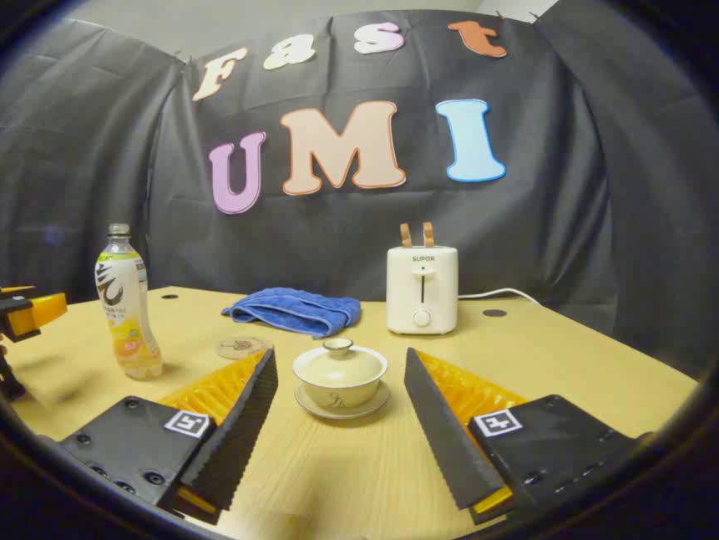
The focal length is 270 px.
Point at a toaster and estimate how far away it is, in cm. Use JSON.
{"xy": [421, 290], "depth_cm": 46.5}
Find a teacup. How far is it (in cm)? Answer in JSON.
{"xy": [340, 378], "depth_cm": 21.6}
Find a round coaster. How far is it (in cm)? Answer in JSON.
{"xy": [241, 347], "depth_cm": 39.9}
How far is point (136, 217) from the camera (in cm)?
99.8
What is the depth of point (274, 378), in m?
0.130
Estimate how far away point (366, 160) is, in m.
0.813
